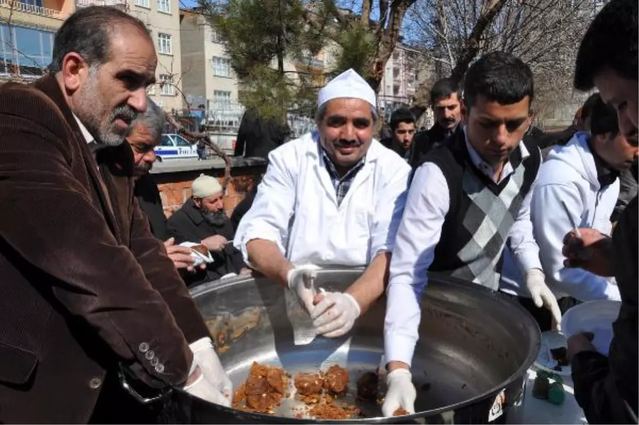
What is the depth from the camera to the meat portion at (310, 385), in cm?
174.6
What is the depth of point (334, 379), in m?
1.746
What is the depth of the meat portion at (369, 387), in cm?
170.4
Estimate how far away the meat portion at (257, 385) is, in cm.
168.4
